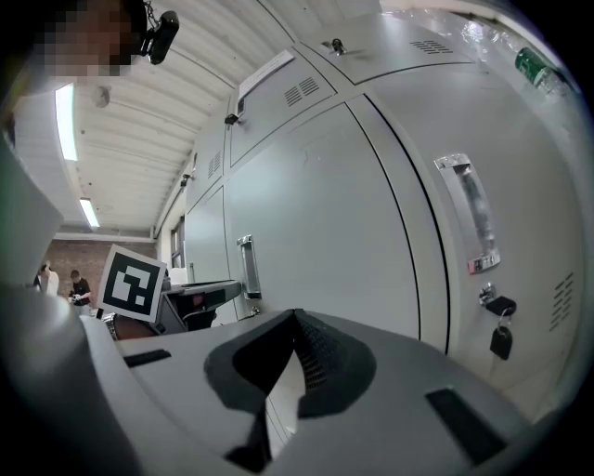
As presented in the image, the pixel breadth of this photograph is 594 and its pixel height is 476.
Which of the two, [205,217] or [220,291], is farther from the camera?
[205,217]

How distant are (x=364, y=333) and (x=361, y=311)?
0.080 m

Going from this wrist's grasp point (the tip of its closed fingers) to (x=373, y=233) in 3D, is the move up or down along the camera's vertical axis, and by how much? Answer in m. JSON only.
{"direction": "up", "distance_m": 0.058}

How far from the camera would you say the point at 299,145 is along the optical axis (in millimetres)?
186

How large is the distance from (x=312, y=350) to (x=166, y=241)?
4.115 m

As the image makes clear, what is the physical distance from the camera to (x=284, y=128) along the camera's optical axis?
205mm

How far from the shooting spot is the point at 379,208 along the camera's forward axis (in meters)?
0.129

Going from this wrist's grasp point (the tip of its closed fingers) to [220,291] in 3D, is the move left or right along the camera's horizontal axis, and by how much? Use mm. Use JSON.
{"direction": "left", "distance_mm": 101}

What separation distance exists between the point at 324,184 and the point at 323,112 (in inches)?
4.92

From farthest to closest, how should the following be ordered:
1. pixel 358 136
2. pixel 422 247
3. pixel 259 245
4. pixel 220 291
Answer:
1. pixel 259 245
2. pixel 220 291
3. pixel 358 136
4. pixel 422 247

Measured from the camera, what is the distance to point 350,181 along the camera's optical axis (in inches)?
5.74

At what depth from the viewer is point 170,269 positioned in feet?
8.604

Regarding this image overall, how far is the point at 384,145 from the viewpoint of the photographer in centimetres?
12.5

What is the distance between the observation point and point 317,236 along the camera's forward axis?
0.539 ft

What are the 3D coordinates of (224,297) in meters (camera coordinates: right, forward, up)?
(-0.105, 0.182, -0.085)

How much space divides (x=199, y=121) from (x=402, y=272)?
2.082m

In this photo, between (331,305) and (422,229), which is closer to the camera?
(422,229)

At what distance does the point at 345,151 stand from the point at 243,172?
7.70 inches

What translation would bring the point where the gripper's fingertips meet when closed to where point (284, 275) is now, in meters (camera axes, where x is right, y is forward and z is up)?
(-0.010, 0.080, 0.003)

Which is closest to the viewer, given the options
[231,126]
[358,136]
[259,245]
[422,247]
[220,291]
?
[422,247]

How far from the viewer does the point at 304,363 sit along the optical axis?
0.079 metres

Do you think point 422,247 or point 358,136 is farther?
point 358,136

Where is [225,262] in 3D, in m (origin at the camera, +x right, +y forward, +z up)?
(-0.147, 0.267, -0.049)

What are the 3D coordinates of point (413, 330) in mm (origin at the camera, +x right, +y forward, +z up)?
(117, 101, -92)

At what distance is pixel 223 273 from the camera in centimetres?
27.0

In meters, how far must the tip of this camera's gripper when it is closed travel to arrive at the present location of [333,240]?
0.085

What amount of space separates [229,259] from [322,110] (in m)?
0.306
